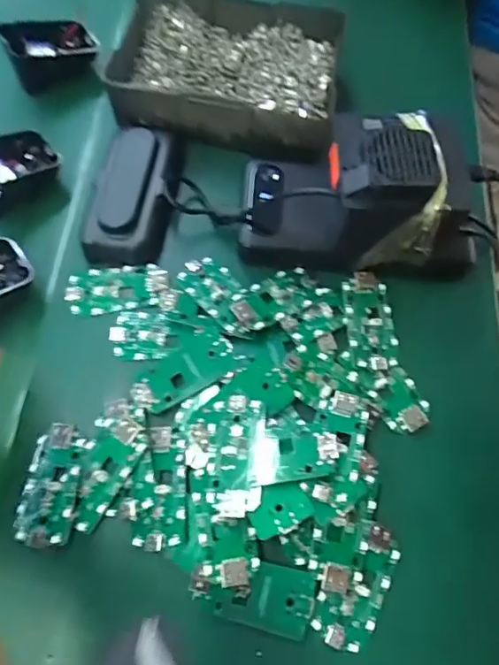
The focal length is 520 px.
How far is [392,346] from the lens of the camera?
0.327 meters

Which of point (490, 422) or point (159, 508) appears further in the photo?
point (490, 422)

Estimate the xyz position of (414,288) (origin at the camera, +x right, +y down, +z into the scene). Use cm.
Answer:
(11.1, -2.9, 34.7)

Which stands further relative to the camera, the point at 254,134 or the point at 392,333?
the point at 254,134

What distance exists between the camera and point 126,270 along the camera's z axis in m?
0.340

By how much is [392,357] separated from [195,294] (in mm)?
132

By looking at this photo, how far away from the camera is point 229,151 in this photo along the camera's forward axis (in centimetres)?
38.7

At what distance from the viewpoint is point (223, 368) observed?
311 mm

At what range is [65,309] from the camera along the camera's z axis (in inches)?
13.00

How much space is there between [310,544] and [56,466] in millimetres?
147

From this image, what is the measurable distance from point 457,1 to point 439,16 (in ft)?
0.095

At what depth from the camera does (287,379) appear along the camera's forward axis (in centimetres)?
31.2

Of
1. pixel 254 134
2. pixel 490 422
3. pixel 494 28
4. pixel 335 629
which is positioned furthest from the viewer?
pixel 494 28

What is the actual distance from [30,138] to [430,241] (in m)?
0.286

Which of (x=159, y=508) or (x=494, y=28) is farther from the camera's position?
(x=494, y=28)

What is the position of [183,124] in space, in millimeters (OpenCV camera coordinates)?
(-48, -150, 372)

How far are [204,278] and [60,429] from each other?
129 mm

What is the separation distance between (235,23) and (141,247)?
211 mm

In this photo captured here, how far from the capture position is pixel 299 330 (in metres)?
0.324

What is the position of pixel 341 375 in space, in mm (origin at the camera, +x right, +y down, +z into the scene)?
(56, 26, 314)

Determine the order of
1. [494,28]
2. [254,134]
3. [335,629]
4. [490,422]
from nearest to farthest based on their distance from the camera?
[335,629]
[490,422]
[254,134]
[494,28]

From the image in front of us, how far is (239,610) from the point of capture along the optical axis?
0.265 meters

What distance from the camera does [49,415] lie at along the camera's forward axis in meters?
0.331
